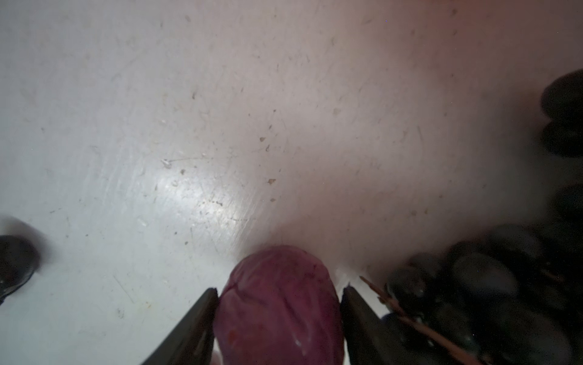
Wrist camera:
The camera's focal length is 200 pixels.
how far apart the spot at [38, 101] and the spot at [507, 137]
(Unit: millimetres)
225 millimetres

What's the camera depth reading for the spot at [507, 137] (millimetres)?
That's 94 millimetres.

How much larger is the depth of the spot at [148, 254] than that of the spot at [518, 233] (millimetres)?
Just about 36 millimetres.

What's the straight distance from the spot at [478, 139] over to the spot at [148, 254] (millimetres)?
roughly 181 millimetres

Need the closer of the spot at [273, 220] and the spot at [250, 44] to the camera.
The spot at [250, 44], by the look of it.

